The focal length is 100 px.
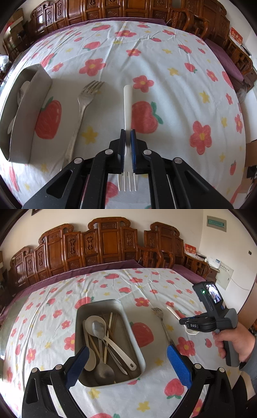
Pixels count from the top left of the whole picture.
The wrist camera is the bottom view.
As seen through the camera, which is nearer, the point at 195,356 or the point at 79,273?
the point at 195,356

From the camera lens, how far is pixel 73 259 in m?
0.894

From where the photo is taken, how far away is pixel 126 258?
1078mm

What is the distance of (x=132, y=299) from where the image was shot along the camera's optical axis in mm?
358

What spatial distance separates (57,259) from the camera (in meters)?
0.813

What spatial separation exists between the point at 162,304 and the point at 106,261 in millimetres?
1021

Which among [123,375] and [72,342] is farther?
[72,342]

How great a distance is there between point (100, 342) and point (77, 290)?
31.4 cm

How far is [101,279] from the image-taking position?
18.62 inches

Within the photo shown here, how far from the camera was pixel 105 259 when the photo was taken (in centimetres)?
101.9

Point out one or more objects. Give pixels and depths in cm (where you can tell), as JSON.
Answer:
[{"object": "metal tray", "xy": [130, 332]}, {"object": "white fork", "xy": [173, 312], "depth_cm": 31.6}]

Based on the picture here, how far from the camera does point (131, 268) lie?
895 mm

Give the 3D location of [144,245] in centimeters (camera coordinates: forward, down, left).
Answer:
(103.6, -96.6, -21.6)

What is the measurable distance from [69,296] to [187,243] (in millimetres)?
1888

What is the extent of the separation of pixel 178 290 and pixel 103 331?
40.3 cm

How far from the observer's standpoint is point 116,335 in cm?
25.3

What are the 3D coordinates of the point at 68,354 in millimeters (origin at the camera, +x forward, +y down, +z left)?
(204, 91, 151)

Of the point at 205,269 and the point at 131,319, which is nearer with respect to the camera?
the point at 131,319
